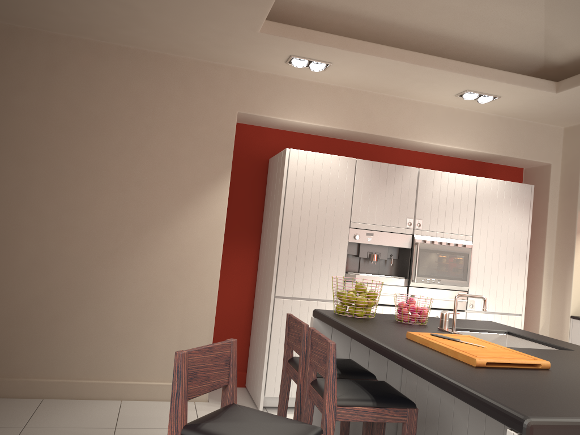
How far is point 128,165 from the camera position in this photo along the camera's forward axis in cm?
431

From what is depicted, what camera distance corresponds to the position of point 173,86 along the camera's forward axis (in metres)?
4.43

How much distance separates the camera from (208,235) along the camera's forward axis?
14.6ft

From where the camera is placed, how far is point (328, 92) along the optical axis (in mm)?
4791

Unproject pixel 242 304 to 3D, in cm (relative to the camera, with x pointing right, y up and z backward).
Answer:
(-47, -89, -496)

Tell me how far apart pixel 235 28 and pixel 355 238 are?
6.63ft

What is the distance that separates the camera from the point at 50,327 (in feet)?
13.5

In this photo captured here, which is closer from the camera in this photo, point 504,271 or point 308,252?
point 308,252

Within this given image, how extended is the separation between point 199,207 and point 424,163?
2.55 m

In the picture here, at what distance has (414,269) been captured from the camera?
460cm

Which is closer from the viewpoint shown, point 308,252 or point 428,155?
point 308,252

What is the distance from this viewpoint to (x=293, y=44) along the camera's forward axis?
3.94 m

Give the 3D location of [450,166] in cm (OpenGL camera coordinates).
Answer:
(179, 54, -559)

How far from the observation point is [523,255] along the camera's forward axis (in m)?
4.93

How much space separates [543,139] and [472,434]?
12.4ft

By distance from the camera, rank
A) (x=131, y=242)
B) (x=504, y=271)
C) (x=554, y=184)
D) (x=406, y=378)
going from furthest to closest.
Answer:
(x=554, y=184)
(x=504, y=271)
(x=131, y=242)
(x=406, y=378)

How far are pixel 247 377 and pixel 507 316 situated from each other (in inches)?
102

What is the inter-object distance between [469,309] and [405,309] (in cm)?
191

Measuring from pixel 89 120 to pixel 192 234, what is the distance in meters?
1.30

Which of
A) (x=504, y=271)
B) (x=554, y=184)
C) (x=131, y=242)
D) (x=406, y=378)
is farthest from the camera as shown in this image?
(x=554, y=184)

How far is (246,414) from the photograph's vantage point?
1.95 m

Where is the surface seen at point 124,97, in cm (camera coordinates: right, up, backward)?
(-142, 101, -432)
